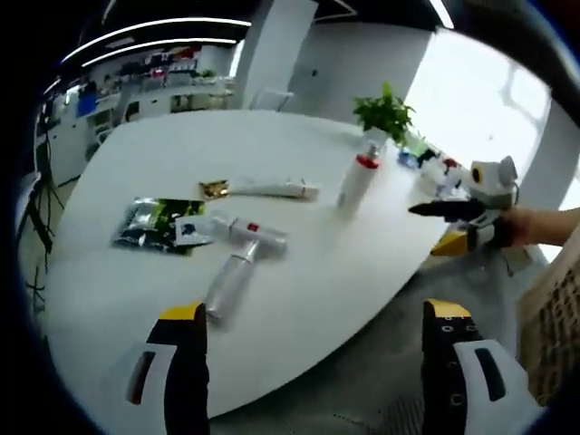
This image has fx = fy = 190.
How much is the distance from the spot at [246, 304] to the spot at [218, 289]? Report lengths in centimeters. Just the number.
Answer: 4.2
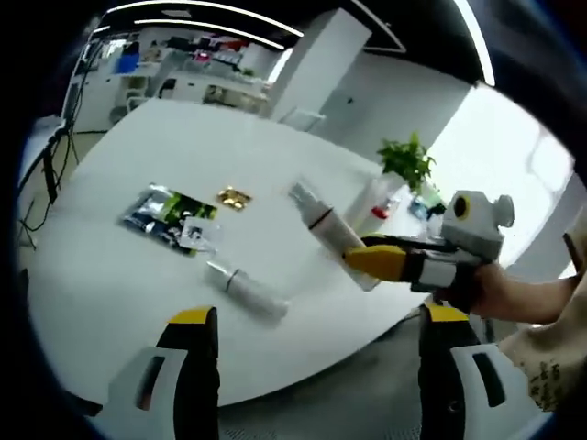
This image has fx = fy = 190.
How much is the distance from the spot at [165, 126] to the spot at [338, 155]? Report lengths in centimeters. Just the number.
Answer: 96.8
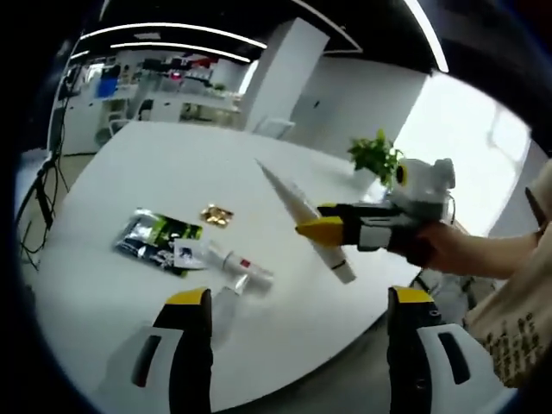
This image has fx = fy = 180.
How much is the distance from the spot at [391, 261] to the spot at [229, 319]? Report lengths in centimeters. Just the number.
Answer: 50.4
